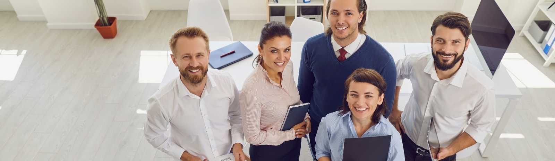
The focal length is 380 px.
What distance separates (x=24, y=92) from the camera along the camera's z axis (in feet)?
13.6

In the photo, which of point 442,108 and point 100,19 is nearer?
point 442,108

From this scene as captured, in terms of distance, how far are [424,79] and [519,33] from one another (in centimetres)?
373

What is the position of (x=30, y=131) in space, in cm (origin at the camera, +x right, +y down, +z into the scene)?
(-240, 49, 365)

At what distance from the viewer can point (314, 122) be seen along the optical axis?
8.16ft

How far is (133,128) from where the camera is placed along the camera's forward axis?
3.65 meters

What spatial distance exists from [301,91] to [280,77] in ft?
1.15

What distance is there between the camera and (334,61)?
2.10 m

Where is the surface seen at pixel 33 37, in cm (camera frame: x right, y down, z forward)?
(-335, -59, 517)

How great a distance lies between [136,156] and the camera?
3352 millimetres

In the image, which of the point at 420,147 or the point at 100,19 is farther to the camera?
the point at 100,19

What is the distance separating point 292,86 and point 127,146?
2.04m

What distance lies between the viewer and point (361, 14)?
2090mm

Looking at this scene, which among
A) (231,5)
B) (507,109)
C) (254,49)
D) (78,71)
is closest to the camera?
(507,109)

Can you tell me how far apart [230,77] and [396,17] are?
397 cm

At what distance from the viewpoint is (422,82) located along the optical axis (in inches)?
84.4

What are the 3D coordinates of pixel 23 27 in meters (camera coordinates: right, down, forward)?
(-3.66, -0.77, 5.42)

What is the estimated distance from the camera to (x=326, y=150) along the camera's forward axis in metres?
2.09

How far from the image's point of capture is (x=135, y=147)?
3447 millimetres

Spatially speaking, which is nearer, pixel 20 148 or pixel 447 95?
pixel 447 95

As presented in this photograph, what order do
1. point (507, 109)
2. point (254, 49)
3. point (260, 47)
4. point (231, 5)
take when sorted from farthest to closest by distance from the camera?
1. point (231, 5)
2. point (254, 49)
3. point (507, 109)
4. point (260, 47)

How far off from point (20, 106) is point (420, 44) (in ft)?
13.4

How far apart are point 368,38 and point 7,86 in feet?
13.6
